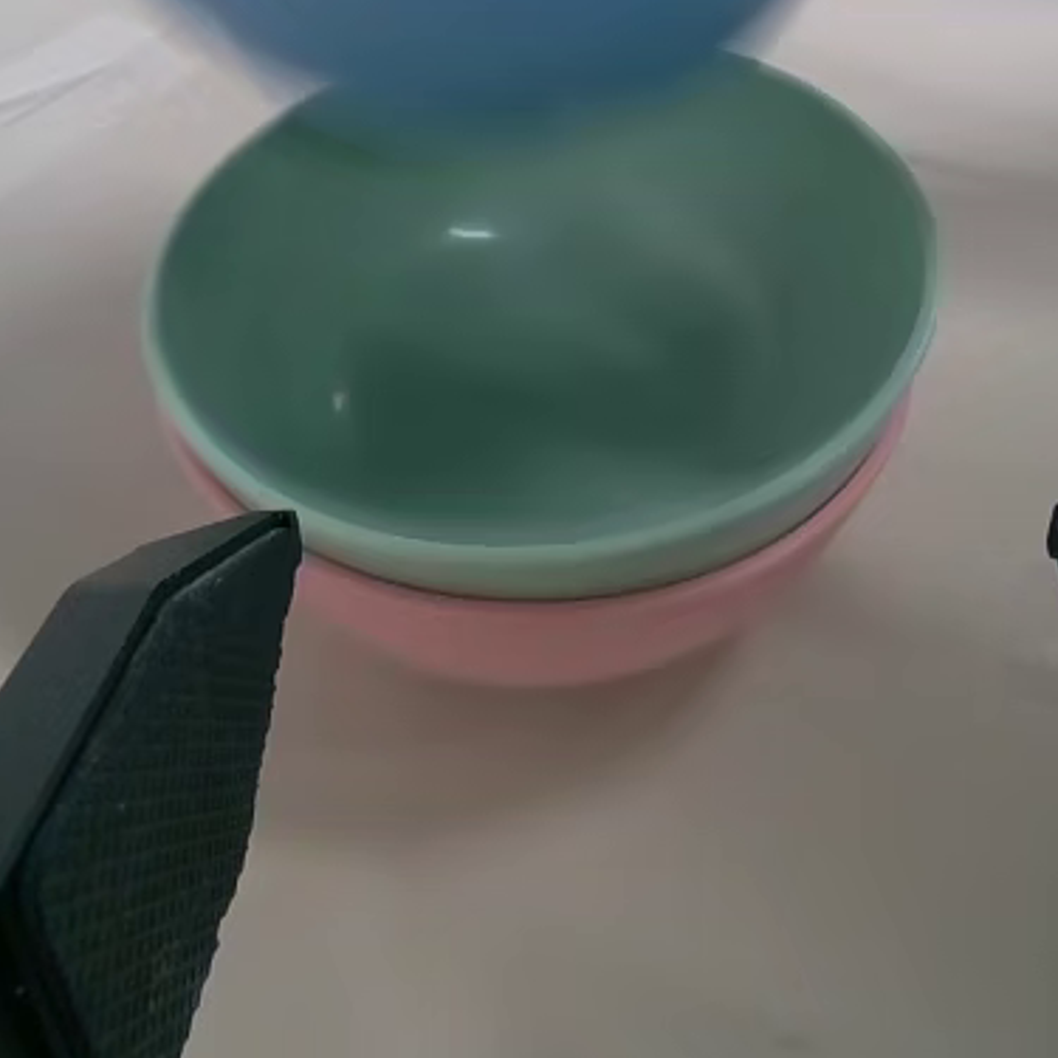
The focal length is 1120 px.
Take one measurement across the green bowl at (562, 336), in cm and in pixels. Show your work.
True size ≈ 12.8 cm
Edge pixels: (155, 373), (936, 303)
Size in the image = √((936 − 155)² + (373 − 303)²) = 784 px
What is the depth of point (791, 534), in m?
0.17
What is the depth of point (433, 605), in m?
0.16
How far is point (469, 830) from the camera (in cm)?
18.6
